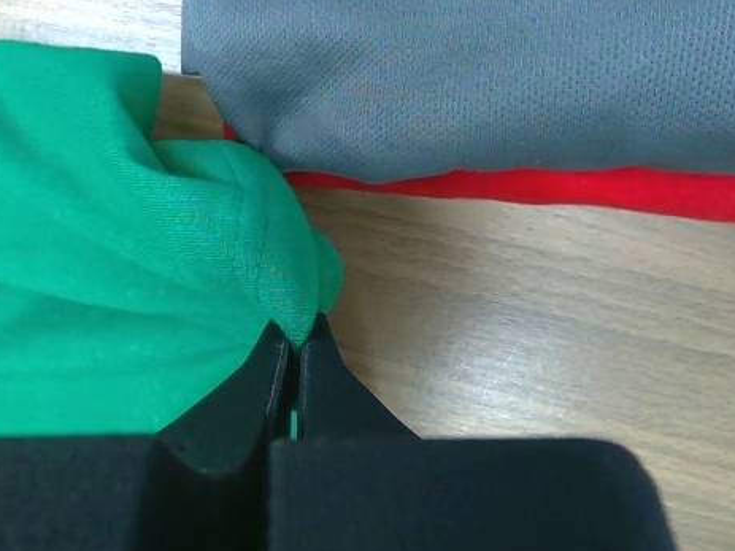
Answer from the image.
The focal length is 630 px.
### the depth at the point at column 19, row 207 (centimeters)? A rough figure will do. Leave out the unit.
23

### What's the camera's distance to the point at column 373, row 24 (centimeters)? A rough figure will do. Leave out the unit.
15

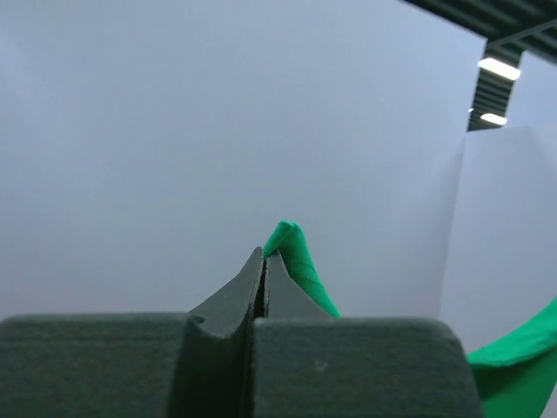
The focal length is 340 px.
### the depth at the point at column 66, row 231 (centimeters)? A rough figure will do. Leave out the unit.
68

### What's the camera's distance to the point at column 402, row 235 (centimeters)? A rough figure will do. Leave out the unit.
100

